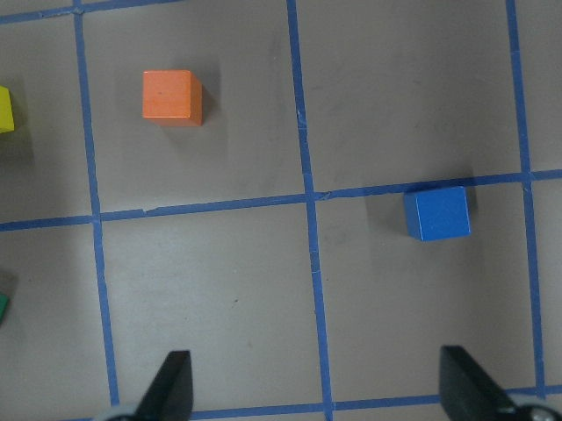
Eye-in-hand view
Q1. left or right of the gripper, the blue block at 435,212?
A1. right

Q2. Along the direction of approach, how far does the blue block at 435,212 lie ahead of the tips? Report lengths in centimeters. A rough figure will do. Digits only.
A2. 25

